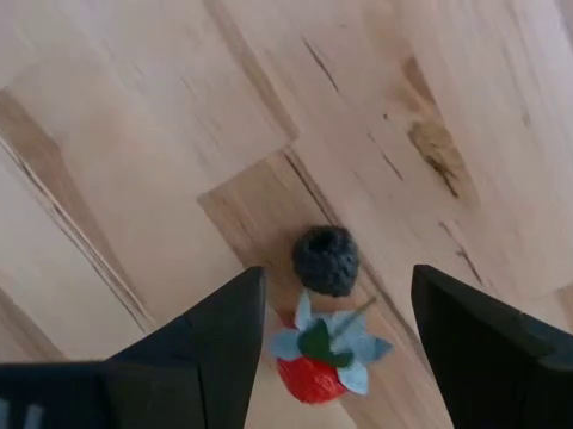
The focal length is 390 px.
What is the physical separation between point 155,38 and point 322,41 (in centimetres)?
5.2

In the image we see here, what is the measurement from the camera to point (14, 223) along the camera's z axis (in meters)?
0.15

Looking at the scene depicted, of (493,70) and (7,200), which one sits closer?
(493,70)

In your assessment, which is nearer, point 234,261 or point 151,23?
point 151,23

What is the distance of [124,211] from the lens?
143 mm

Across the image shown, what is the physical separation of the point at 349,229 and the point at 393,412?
9.0 cm

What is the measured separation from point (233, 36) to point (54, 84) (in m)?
0.06

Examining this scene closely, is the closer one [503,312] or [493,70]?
[503,312]

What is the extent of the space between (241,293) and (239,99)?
0.229 ft

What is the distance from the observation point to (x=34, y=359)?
166mm

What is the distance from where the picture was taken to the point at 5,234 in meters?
0.15

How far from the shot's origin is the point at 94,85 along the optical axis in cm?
12.9

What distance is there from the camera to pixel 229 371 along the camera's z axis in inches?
2.89

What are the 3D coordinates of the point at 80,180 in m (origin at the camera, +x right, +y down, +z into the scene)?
(-0.072, -0.012, 0.140)

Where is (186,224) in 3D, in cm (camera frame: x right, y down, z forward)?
(-3.6, 0.4, 14.4)

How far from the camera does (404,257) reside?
14.4cm

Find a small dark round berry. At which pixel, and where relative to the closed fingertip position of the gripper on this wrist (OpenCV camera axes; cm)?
(325,259), offset (-0.3, -0.5, 1.9)

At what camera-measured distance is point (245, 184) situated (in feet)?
0.45

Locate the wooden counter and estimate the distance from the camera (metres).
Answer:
[133, 142], 0.135 metres
